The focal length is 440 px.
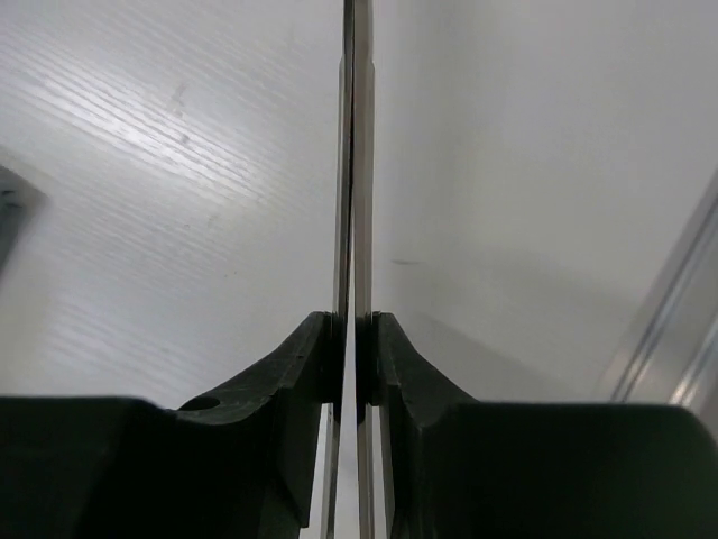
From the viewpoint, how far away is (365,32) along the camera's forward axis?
0.620 ft

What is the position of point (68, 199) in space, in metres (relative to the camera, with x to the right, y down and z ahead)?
(-0.130, -0.029, 0.189)

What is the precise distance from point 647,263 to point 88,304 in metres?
0.26

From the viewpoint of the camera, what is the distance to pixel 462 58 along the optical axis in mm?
192

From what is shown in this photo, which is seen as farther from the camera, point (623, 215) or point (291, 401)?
point (623, 215)

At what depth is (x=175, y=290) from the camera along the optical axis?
0.20 m

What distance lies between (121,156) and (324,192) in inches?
3.49

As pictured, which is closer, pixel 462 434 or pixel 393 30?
pixel 462 434

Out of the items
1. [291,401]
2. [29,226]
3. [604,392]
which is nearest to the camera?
[291,401]

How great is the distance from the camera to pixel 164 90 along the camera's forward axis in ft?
0.61

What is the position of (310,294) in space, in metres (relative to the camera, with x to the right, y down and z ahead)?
(-0.026, 0.013, 0.198)

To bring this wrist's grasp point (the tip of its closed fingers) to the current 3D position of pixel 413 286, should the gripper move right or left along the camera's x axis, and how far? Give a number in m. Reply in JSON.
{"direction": "right", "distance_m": 0.026}

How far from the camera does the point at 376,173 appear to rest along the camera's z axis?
0.20 metres

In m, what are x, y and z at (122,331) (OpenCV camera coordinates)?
(-0.110, 0.029, 0.195)

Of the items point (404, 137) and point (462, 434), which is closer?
point (462, 434)

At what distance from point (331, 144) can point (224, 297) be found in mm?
82

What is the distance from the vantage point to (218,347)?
7.81 inches

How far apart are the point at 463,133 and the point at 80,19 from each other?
0.17 meters

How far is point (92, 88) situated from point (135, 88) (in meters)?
0.02

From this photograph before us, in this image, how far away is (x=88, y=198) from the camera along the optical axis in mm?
189

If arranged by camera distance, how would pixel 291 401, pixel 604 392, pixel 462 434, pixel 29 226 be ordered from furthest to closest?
pixel 604 392 > pixel 29 226 > pixel 291 401 > pixel 462 434

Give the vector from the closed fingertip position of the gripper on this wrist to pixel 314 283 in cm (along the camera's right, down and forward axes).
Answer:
(-1.9, -1.1, 4.9)

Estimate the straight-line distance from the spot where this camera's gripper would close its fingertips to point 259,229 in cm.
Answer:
7.1

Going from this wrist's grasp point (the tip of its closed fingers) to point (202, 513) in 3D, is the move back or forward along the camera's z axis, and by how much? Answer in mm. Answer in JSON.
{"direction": "back", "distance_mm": 104}

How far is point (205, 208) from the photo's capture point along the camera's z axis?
7.57 inches

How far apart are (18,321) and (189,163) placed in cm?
10.3

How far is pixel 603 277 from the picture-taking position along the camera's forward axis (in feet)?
0.67
